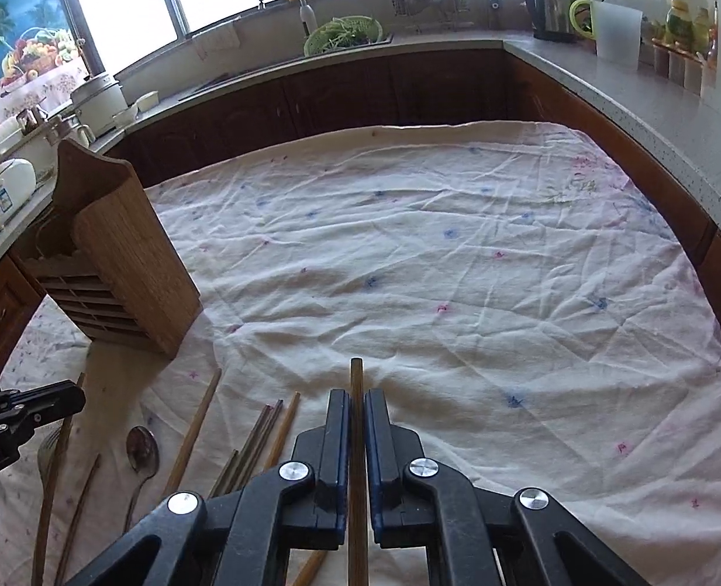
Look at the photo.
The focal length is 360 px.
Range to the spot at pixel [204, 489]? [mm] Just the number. 179
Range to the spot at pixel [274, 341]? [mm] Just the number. 251
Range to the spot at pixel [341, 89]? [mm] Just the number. 1021
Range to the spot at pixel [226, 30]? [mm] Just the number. 1273
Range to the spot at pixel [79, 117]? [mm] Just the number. 1160
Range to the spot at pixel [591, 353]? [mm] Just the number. 189
